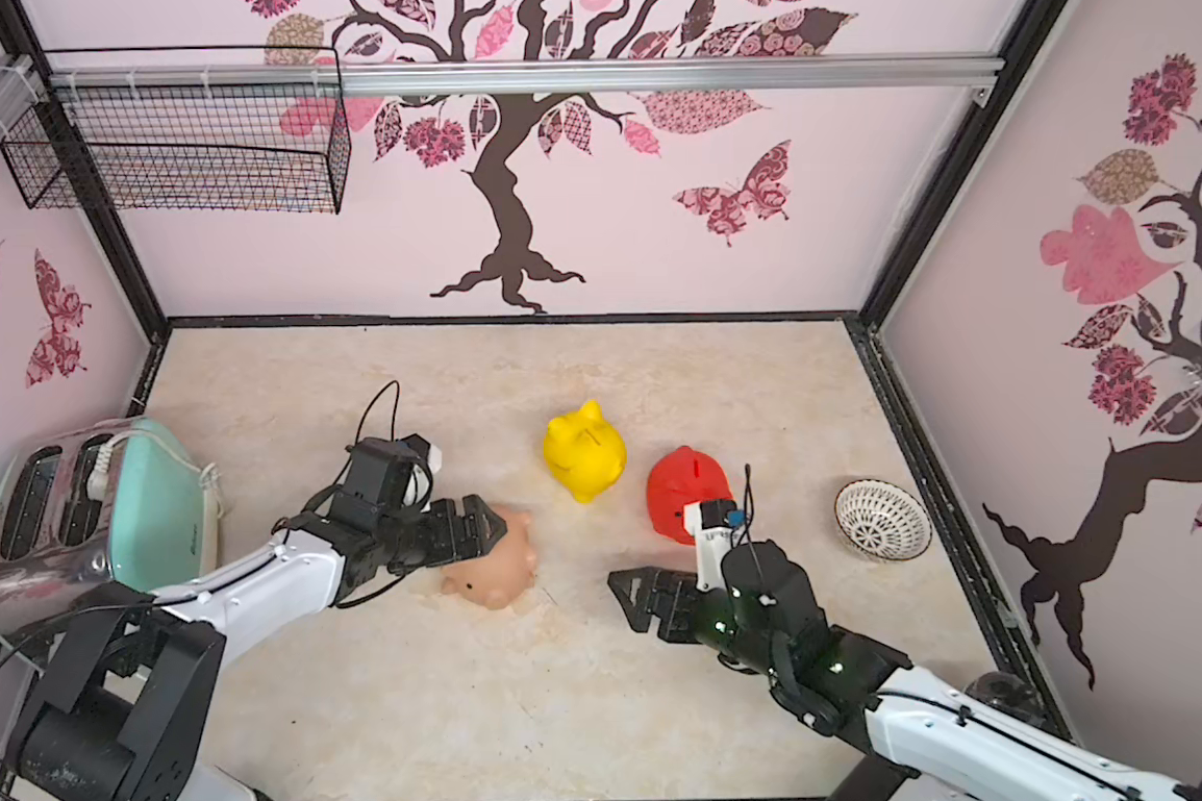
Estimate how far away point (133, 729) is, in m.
0.440
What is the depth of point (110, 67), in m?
0.931
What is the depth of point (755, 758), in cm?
81.9
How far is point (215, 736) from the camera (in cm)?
83.0
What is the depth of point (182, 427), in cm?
110.5
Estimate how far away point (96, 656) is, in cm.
45.8
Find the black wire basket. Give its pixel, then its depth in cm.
(152, 151), 123.3 cm
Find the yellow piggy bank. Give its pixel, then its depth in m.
(581, 447), 0.969 m
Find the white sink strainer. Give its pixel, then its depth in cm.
(885, 520), 97.7 cm
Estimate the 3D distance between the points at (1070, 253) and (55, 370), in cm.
125.6
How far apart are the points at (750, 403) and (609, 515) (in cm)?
30.3
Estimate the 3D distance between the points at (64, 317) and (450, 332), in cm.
55.3
